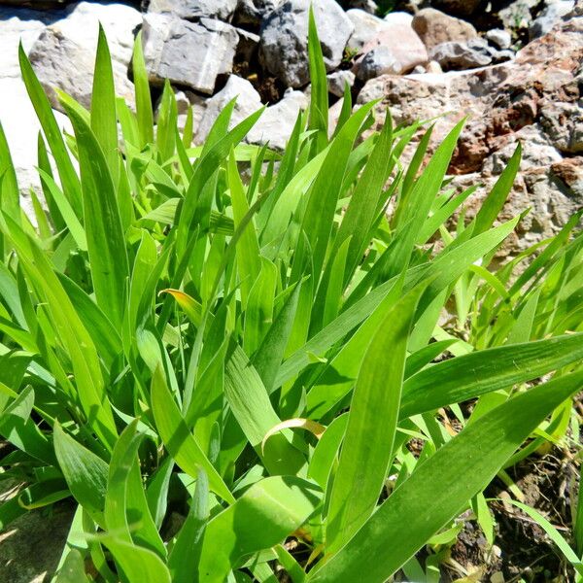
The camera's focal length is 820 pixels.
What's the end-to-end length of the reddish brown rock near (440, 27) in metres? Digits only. 0.14
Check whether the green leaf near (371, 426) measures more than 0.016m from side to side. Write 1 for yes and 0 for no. 1
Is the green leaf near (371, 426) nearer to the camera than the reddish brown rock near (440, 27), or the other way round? green leaf
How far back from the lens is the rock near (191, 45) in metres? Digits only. 1.34
